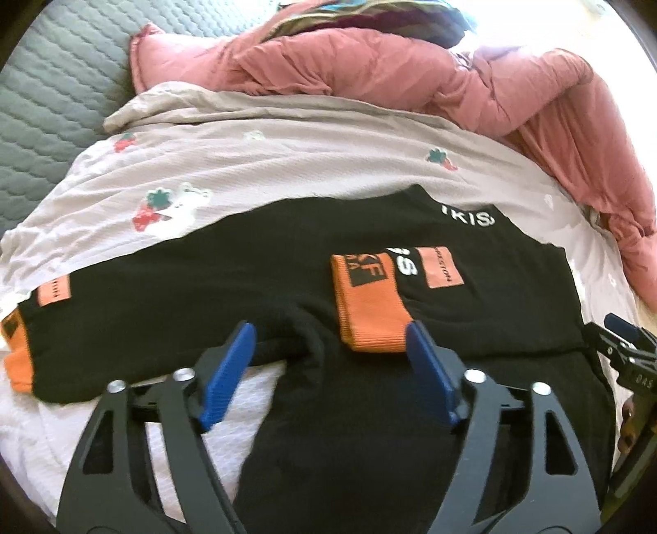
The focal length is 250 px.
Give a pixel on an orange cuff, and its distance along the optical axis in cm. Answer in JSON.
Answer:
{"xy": [370, 312], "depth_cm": 18.3}

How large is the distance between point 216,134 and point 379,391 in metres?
0.422

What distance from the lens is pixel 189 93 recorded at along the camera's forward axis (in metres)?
0.371

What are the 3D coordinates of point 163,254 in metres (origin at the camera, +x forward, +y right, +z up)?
(0.196, -0.151, 0.007)

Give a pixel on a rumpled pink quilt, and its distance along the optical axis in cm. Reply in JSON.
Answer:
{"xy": [390, 66], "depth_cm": 36.8}

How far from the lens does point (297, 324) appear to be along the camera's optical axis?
16.1 cm

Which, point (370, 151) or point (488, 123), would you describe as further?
point (488, 123)

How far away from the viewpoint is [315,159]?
0.312 metres

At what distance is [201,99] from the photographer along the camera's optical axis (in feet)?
1.262

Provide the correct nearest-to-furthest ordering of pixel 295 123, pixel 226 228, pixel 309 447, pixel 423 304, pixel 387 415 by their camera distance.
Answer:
pixel 309 447
pixel 387 415
pixel 423 304
pixel 226 228
pixel 295 123

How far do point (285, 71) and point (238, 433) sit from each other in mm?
515

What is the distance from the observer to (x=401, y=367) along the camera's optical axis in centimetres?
16.2

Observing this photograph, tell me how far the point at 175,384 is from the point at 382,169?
0.335 m

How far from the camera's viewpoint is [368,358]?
0.538 ft

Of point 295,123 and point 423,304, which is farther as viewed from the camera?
point 295,123

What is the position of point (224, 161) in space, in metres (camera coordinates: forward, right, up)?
(0.301, -0.138, 0.136)

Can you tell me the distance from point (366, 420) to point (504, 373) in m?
0.128

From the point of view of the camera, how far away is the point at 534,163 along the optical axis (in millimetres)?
416

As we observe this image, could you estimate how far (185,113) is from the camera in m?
0.368
